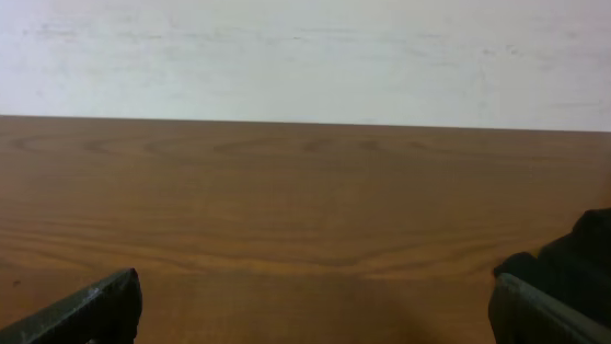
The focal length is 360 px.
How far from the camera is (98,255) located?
1.122 feet

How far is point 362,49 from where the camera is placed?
1.806 feet

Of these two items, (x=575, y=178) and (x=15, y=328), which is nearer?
(x=15, y=328)

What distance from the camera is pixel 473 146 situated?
21.64 inches

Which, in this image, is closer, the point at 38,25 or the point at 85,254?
the point at 85,254

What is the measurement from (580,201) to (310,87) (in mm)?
407

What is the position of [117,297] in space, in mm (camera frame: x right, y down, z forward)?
(-45, 30, 86)

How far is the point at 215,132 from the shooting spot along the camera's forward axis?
58.5 centimetres

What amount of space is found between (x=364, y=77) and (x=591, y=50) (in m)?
0.353

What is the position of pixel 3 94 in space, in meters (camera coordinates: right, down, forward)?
(-0.523, -0.134, 0.625)

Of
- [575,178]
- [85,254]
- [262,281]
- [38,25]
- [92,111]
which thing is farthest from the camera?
[92,111]

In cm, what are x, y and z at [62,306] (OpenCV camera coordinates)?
(-4.9, 2.7, 7.2)

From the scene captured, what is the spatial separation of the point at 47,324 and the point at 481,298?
1.037 feet

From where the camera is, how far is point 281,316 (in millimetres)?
285

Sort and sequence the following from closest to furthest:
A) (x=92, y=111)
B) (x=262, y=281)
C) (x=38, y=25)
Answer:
(x=262, y=281)
(x=38, y=25)
(x=92, y=111)

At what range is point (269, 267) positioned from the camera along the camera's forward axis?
0.330 metres

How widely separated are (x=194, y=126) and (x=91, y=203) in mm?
226

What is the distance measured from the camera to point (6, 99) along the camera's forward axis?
0.630 metres

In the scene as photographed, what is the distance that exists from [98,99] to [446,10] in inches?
23.05

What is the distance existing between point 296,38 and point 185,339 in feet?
1.441

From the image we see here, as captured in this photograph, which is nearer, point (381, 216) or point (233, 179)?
point (381, 216)

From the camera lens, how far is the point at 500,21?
518 millimetres

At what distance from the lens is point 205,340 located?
0.875 ft
